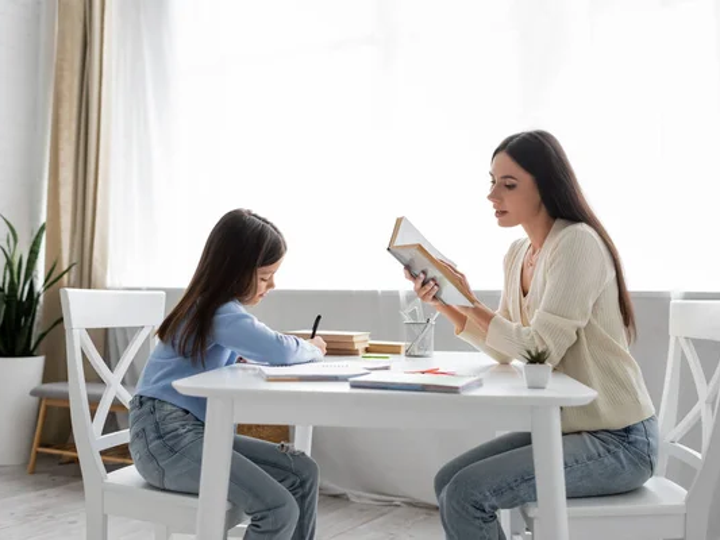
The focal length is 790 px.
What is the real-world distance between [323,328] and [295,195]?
1.89 feet

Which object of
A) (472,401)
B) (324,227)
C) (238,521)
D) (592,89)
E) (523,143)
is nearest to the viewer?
(472,401)

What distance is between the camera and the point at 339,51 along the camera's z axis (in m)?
3.26

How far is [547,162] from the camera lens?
5.62 feet

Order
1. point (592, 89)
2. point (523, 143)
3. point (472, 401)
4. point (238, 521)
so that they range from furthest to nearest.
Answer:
point (592, 89)
point (523, 143)
point (238, 521)
point (472, 401)

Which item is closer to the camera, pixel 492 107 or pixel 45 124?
pixel 492 107

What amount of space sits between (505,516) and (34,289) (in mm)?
2833

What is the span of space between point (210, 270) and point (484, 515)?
2.45 ft

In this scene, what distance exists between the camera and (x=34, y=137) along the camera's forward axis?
4154mm

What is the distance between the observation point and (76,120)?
3.89 meters

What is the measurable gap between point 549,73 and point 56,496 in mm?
2420

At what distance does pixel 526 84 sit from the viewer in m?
2.78

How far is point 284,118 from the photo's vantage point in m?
3.39

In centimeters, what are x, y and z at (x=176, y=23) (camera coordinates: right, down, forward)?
(-87, -116, 375)

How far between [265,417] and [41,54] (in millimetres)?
3569

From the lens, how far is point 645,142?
2.57m

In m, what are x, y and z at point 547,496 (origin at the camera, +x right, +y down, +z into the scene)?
(0.29, 0.35, 1.20)

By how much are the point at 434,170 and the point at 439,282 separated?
4.50 feet

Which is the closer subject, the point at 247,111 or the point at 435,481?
the point at 435,481

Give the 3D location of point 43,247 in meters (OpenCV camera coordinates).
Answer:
(-1.63, -0.11, 4.12)

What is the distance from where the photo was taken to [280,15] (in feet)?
11.3

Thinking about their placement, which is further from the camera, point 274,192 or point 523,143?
point 274,192

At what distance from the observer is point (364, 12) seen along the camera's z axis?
10.5ft
